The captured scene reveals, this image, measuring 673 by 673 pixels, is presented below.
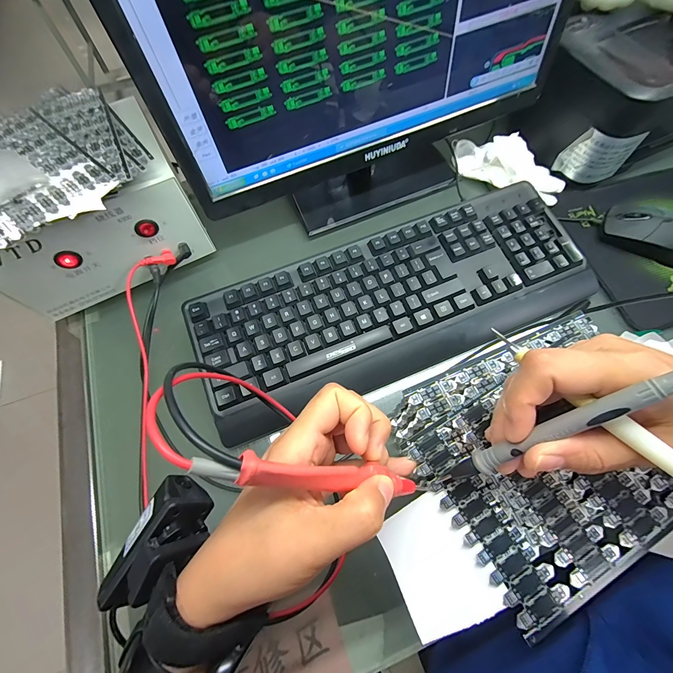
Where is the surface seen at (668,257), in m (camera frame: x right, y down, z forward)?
(0.391, -0.093, 0.380)

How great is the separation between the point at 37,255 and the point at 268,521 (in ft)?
1.125

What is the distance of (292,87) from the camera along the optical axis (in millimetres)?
301

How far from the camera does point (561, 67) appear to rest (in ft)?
1.275

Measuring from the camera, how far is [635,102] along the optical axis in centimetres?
34.4

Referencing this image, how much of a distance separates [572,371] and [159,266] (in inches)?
15.80

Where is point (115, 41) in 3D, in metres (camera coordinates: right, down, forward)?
(-0.161, -0.215, 0.235)

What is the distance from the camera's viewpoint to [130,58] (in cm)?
24.5

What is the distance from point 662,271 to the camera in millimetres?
388

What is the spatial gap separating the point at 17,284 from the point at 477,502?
455mm

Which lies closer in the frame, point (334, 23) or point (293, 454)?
point (293, 454)

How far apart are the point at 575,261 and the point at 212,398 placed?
41.9 centimetres

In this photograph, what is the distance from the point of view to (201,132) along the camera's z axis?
0.986 feet

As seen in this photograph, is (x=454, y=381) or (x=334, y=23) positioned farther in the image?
(x=334, y=23)

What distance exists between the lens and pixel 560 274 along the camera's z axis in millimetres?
360

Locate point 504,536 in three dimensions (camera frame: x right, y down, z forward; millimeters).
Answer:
(100, 119, 192)

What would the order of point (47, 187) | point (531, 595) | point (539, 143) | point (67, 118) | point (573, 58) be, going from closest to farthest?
point (531, 595), point (47, 187), point (67, 118), point (573, 58), point (539, 143)

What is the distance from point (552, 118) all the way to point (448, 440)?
0.470 metres

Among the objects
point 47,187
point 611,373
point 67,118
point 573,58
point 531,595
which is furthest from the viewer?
point 573,58

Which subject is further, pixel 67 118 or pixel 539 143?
pixel 539 143

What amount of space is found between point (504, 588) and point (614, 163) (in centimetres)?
49.6

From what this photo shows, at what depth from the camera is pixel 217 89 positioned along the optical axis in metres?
0.280

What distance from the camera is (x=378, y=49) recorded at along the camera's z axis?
0.305 metres
